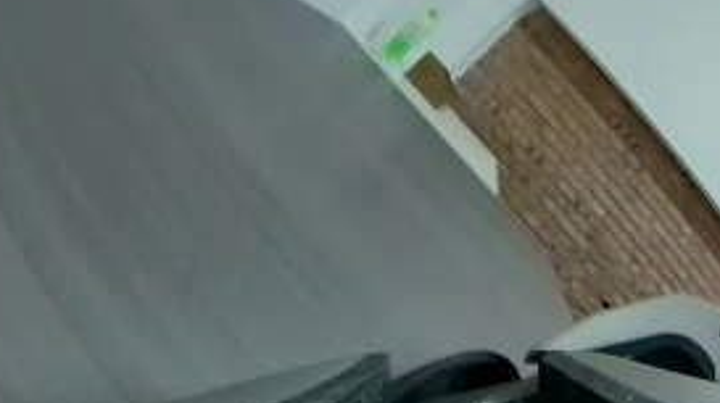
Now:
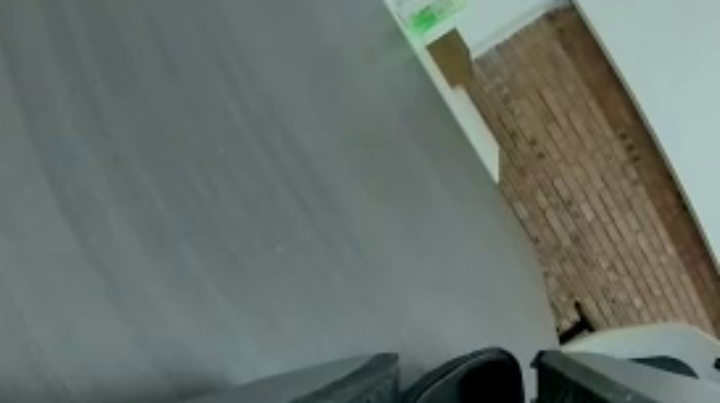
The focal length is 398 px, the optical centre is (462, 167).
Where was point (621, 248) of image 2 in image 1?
[637, 238]
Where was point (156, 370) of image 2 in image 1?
[112, 388]
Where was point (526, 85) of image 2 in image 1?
[512, 94]
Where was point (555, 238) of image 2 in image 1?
[570, 241]
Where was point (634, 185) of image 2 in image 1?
[638, 173]
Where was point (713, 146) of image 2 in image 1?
[708, 118]
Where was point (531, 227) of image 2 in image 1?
[544, 234]
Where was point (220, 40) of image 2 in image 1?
[171, 93]
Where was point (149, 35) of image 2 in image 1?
[98, 97]
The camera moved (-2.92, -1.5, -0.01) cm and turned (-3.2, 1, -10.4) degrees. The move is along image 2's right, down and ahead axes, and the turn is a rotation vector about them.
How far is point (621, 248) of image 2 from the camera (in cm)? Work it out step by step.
Same point in image 1: (637, 238)
Lens distortion: too large to triangulate
Depth ~ 207.6 cm
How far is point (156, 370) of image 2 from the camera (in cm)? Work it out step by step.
Same point in image 1: (112, 388)
Lens distortion: too large to triangulate
Depth ~ 8.5 cm
